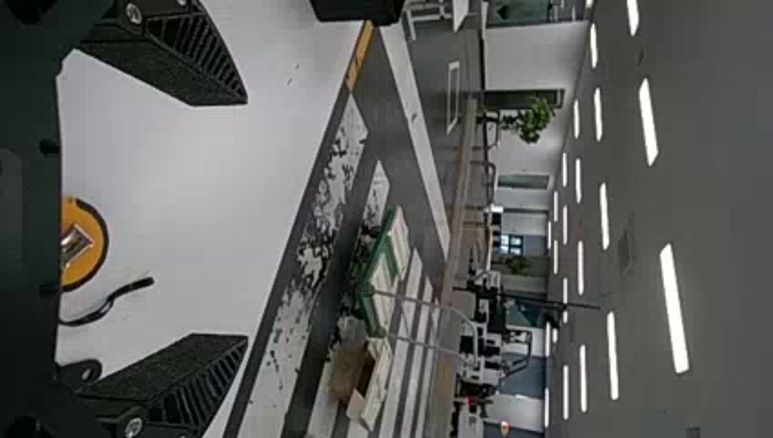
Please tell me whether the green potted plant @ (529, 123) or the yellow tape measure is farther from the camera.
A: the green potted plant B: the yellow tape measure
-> A
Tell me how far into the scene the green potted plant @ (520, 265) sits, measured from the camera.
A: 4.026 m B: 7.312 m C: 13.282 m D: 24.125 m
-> C
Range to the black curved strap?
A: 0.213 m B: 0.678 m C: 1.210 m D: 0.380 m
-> D
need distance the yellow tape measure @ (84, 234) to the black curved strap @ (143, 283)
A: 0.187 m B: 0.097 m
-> B
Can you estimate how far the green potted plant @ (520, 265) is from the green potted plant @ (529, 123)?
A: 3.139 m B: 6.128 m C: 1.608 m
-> B
